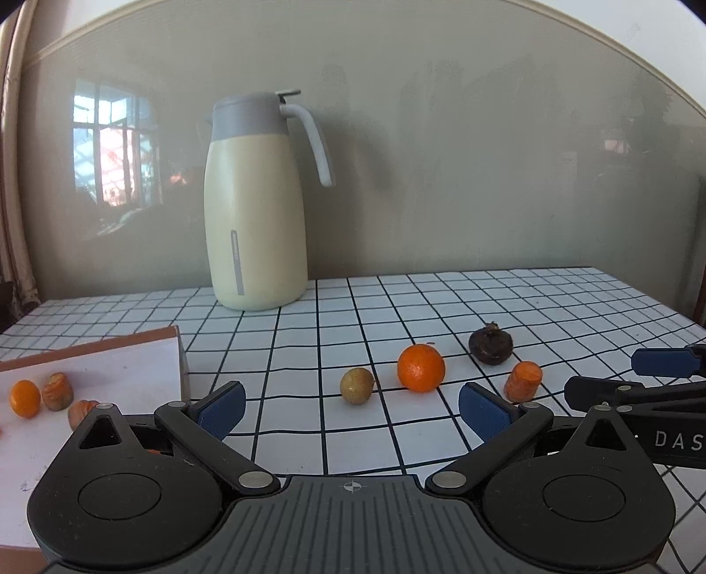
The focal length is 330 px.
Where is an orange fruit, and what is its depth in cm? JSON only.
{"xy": [420, 363], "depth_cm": 25.0}
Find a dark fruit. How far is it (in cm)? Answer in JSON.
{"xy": [491, 345], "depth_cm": 28.3}
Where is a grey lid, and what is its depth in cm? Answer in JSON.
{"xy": [251, 114], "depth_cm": 33.1}
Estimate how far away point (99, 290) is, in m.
0.51
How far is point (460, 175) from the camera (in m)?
0.52
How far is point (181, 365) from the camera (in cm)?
22.6
